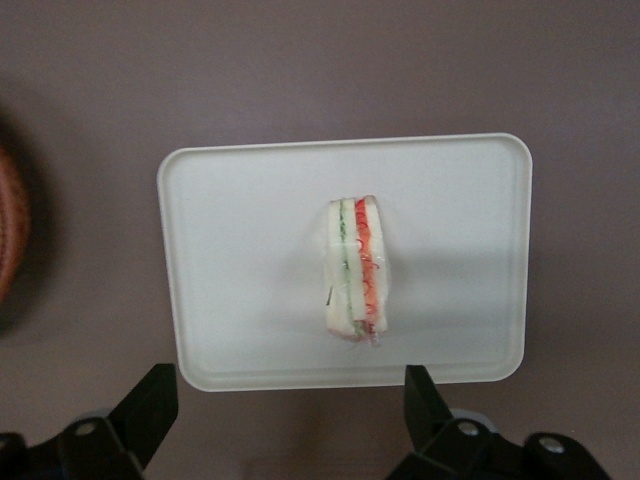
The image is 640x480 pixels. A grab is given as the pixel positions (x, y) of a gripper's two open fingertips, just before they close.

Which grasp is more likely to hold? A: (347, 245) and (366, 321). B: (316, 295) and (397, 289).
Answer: B

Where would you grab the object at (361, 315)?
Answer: [[316, 285], [397, 283]]

